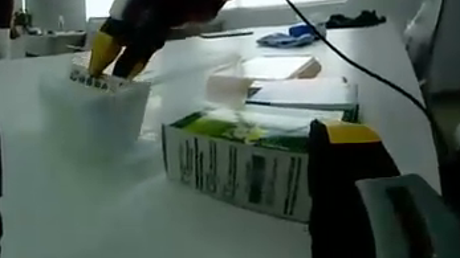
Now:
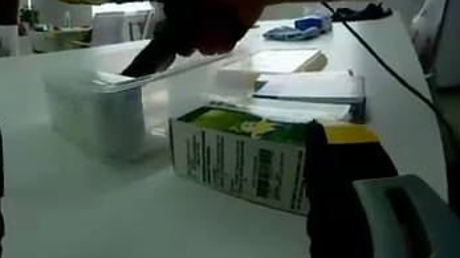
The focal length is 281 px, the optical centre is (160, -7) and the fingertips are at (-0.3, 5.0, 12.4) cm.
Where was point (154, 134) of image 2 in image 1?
[146, 139]
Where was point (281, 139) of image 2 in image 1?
[274, 145]
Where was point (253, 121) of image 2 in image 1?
[246, 127]
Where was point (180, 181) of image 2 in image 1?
[173, 187]
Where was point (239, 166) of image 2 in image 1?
[232, 171]
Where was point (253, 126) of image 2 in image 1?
[247, 132]
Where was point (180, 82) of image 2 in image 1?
[173, 88]
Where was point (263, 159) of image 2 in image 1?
[256, 165]
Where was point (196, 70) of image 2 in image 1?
[189, 76]
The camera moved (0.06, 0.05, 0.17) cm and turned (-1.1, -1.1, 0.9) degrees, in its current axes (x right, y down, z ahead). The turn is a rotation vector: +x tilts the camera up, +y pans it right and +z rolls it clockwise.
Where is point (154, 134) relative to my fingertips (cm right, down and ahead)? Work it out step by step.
In image 1: (146, 139)
Lens distortion: too large to triangulate
Estimated depth ≈ 25.5 cm
Right of the camera ≈ -0.6 cm
Down from the camera ≈ 14.0 cm
From the fingertips = (right, down, depth) - fingertips = (-0.6, 14.0, 25.5) - (-0.3, 5.0, 12.4) = (-0.3, 9.0, 13.1) cm
Would closing now pinch that exact spot? no
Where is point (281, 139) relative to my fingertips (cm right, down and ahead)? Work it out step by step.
In image 1: (274, 145)
Lens distortion: too large to triangulate
Estimated depth ≈ 13.3 cm
Right of the camera ≈ 6.9 cm
Down from the camera ≈ 8.3 cm
From the fingertips = (right, down, depth) - fingertips = (6.9, 8.3, 13.3) - (-0.3, 5.0, 12.4) = (7.2, 3.3, 0.9) cm
Would closing now pinch that exact spot? no
